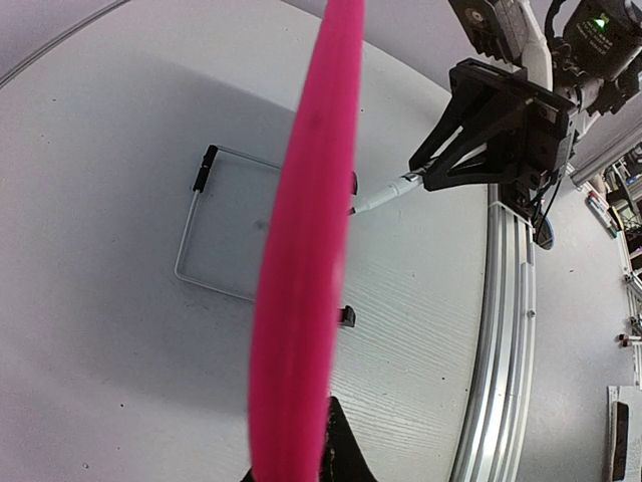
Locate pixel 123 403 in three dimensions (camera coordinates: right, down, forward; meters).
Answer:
(-0.152, 0.136, 0.225)

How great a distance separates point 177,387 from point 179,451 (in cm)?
5.5

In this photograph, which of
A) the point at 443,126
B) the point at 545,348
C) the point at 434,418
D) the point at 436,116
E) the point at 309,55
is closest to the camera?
the point at 443,126

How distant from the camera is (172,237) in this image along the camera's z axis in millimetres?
302

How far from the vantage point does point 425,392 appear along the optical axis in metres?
0.318

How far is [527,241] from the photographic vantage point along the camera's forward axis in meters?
0.477

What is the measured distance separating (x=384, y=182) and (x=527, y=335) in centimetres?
28.7

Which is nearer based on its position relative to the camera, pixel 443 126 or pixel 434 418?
pixel 443 126

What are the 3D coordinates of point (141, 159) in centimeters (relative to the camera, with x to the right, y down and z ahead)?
(-18.0, -8.0, 32.5)

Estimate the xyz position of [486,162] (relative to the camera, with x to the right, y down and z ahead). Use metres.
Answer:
(0.121, -0.050, 0.214)

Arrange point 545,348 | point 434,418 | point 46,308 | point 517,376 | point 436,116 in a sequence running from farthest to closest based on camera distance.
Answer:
point 436,116, point 545,348, point 517,376, point 434,418, point 46,308

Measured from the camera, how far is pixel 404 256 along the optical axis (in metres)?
0.386

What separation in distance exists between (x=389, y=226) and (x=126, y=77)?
0.385 meters

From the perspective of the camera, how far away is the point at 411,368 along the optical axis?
0.325 meters

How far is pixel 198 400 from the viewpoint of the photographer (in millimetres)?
248

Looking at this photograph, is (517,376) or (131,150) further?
(517,376)

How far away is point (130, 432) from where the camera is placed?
0.216 metres

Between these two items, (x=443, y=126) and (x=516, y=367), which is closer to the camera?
(x=443, y=126)

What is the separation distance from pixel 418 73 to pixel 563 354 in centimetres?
57.0

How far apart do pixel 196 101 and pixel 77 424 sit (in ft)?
1.208

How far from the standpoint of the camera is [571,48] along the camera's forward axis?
0.181 m

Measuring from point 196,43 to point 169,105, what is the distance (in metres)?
0.145

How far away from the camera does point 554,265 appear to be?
1.590 feet
